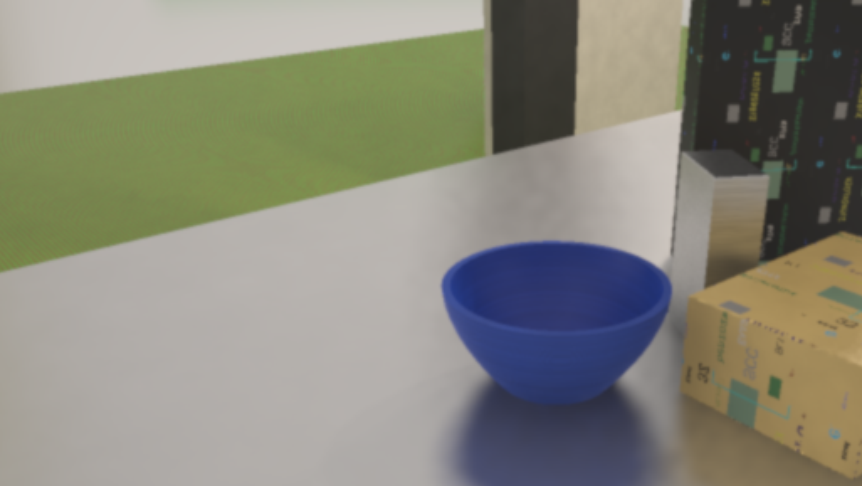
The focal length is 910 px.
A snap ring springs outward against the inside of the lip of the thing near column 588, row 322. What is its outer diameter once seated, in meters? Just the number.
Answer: 0.121
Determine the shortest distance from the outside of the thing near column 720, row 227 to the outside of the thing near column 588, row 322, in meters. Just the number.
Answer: 0.028
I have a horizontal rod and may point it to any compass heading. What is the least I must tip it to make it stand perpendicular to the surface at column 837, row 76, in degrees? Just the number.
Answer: 0
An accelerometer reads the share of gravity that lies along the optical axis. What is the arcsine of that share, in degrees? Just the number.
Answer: 22
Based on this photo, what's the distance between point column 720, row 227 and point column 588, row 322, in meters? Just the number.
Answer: 0.099
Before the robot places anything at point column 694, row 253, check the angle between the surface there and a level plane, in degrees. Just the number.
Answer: 90
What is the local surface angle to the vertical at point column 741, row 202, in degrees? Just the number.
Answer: 0
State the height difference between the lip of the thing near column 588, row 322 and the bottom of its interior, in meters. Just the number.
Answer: 0.055
